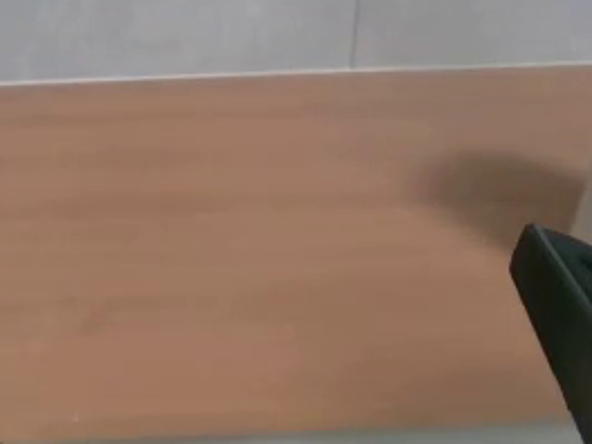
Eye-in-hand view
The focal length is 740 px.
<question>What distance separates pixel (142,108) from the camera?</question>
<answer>77.8 centimeters</answer>
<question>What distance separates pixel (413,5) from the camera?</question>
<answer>88.8 centimeters</answer>
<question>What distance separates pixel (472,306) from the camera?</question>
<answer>47.3 centimeters</answer>
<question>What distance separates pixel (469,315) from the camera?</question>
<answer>46.3 centimeters</answer>
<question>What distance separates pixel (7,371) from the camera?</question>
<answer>38.7 centimeters</answer>
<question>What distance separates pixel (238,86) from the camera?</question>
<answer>85.4 centimeters</answer>
